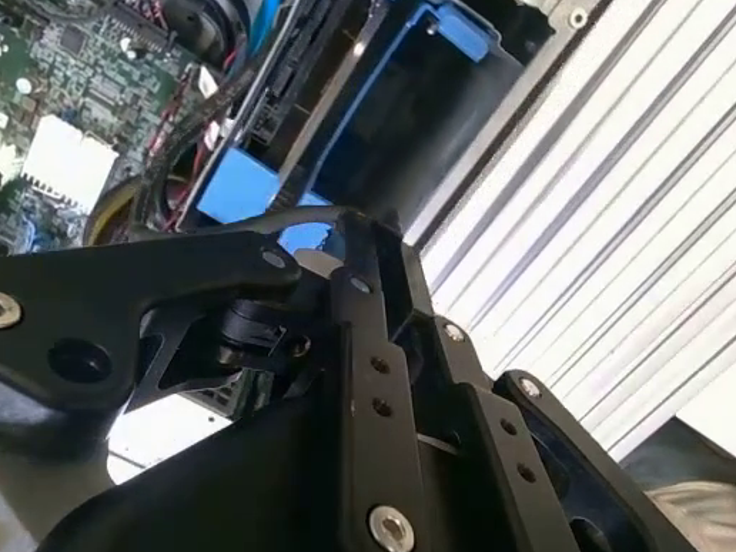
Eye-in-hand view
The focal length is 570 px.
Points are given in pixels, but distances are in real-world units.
Prompt: distance between point (576,401) and point (576,263)?
Response: Estimated: 11.5 cm.

Prompt: distance between point (696,171) and point (701,46)?
Response: Estimated: 7.2 cm.

Prompt: distance between point (137,26) and point (475,404)?
Response: Estimated: 28.5 cm.

Prompt: If I'm looking through this camera, how far away is point (109,298)?
Response: Estimated at 8.0 cm.

Prompt: Which is closer: point (696,171), point (576,401)?
Response: That would be point (696,171).

Prompt: Tell me if point (701,46) is farther away than point (576,263). True or false?
Response: False

Prompt: Who is nearer to the camera, point (137,26) or point (475,404)?
Response: Going with point (475,404).

